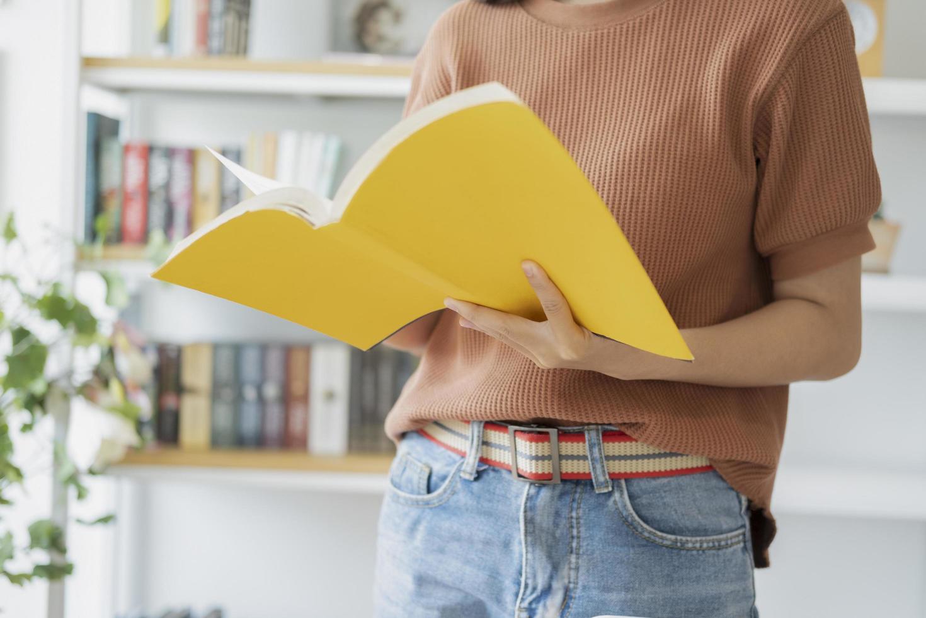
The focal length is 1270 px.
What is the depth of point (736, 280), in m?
1.094
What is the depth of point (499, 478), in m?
1.056
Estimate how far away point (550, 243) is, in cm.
87.5
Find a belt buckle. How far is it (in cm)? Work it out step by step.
Pixel: (552, 452)
Edge pixels: (518, 425), (555, 483)
Size in the image = sqrt((555 - 518)^2 + (483 - 425)^2) = 69 px
Actual size: about 5.5 cm
Depth = focal length * actual size / size in the image = 1270 * 5.5 / 69 = 101.2 cm
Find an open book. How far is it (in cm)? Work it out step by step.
Pixel: (429, 234)
Edge pixels: (174, 249), (618, 231)
Size in the image = sqrt((618 - 174)^2 + (249 - 231)^2) = 444 px
Actual size: about 30.9 cm
Depth = focal length * actual size / size in the image = 1270 * 30.9 / 444 = 88.4 cm
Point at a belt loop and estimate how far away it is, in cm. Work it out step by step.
Pixel: (597, 460)
Edge pixels: (591, 425), (603, 492)
Size in the image = sqrt((603 - 591)^2 + (492 - 425)^2) = 68 px
Actual size: about 5.5 cm
Depth = focal length * actual size / size in the image = 1270 * 5.5 / 68 = 102.7 cm
